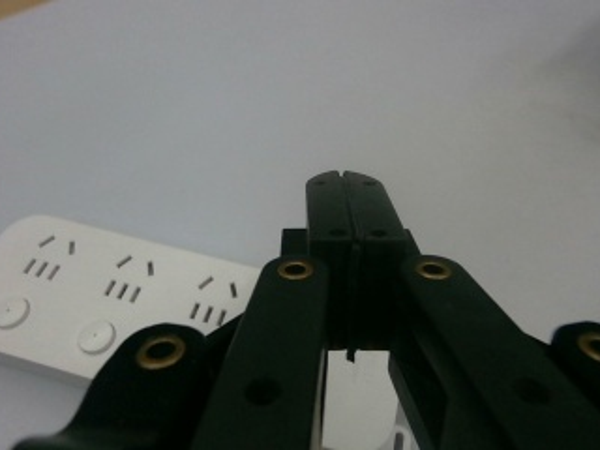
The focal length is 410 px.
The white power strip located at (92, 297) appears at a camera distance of 19 centimeters.
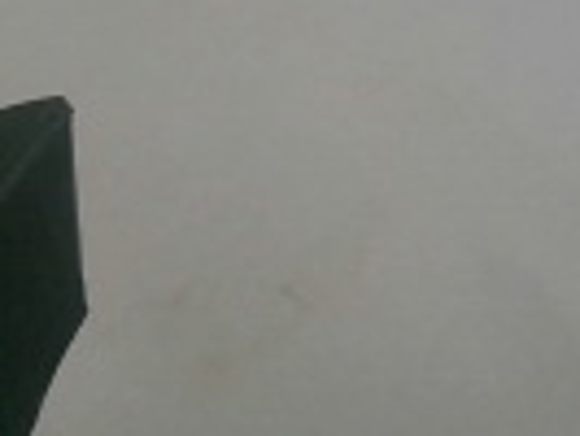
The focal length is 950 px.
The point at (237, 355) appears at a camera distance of 20 centimeters.
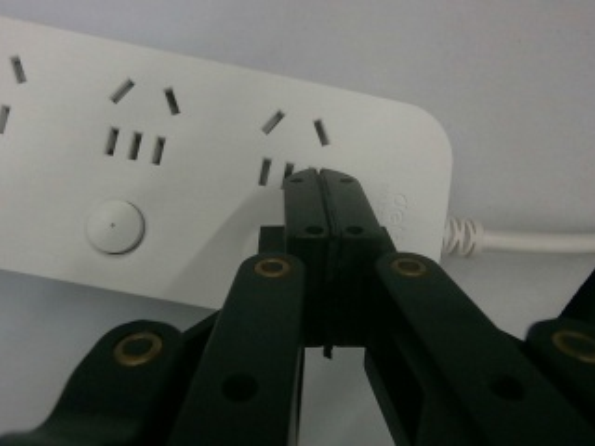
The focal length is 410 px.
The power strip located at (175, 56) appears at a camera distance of 11 centimeters.
